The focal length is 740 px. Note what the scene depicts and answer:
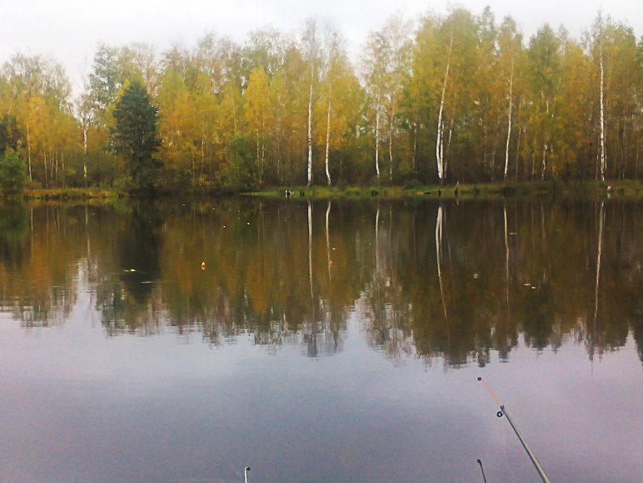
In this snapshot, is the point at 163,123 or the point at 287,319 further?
the point at 163,123

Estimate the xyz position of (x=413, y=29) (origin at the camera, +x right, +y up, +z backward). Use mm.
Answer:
(7093, 16392, -58125)

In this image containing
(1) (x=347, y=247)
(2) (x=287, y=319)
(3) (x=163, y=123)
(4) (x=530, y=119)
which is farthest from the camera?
(3) (x=163, y=123)

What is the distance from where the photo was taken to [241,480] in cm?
590

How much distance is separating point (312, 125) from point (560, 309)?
162 feet

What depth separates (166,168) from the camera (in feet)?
215

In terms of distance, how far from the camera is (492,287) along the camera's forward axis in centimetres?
1474

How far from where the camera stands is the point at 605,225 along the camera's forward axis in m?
28.4

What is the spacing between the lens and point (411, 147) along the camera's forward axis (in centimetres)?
6119

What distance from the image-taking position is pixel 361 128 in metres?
66.7

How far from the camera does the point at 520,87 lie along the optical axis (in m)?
56.1

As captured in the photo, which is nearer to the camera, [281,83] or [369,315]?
[369,315]

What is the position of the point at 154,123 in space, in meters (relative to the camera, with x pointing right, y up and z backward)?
(-14.73, 10.36, -64.58)

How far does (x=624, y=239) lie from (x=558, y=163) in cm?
3537

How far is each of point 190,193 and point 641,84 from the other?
37.7 metres

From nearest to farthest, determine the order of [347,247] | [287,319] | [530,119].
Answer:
[287,319] < [347,247] < [530,119]

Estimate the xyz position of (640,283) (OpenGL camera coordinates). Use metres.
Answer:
(6.45, -0.85, -15.38)

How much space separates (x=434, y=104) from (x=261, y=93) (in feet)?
50.5

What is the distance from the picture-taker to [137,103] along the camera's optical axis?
210 ft

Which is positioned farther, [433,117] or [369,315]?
[433,117]

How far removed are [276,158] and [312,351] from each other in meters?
54.2

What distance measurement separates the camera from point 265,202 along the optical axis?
169 feet

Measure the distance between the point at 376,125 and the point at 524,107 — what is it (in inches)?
451
